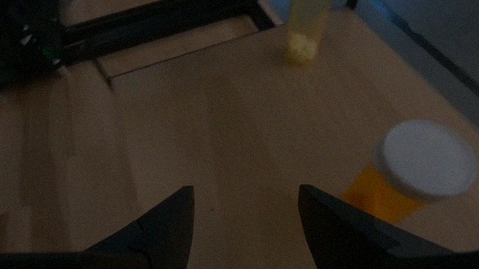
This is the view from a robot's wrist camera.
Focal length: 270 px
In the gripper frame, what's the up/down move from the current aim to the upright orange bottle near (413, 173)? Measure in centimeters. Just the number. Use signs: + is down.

-1.9

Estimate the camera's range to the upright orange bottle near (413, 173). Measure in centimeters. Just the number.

8.4

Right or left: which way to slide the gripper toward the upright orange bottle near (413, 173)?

right

